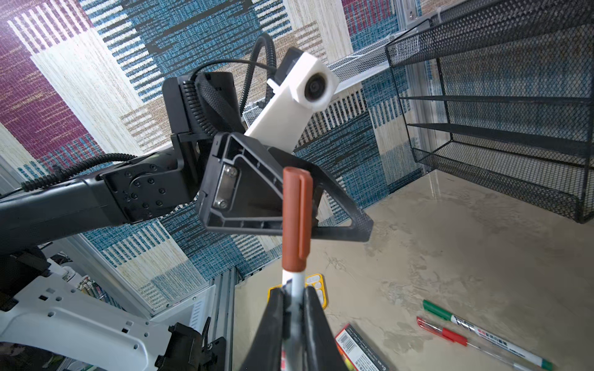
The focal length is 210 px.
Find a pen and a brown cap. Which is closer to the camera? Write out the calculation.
Pen: at (434, 329), depth ≈ 32.6 cm
Brown cap: at (298, 182), depth ≈ 8.1 cm
Compare the depths: 8.1 < 32.6
Closer: brown cap
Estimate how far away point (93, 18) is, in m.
0.432
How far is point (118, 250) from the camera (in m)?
0.587
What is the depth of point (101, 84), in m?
0.467
